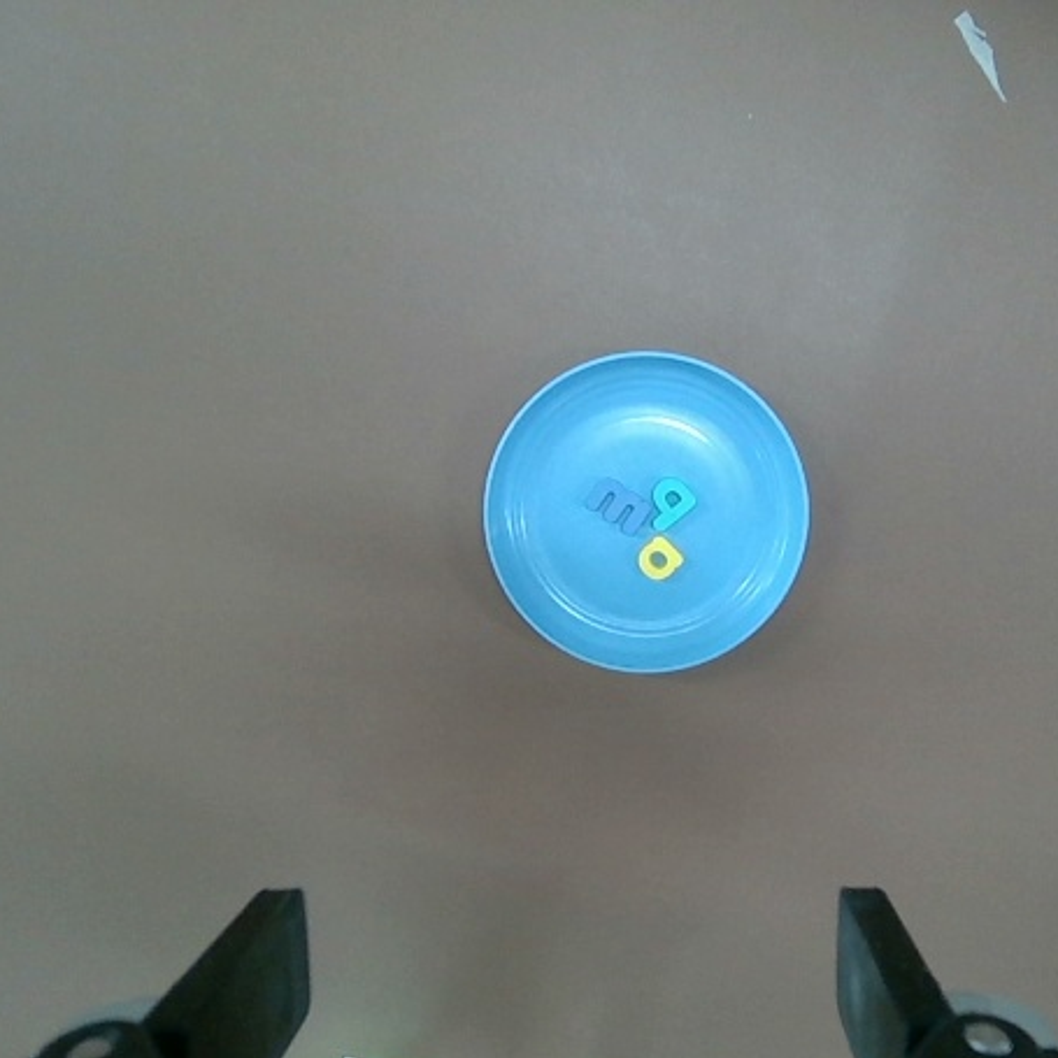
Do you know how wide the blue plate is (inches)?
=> It's about 7.7 inches across.
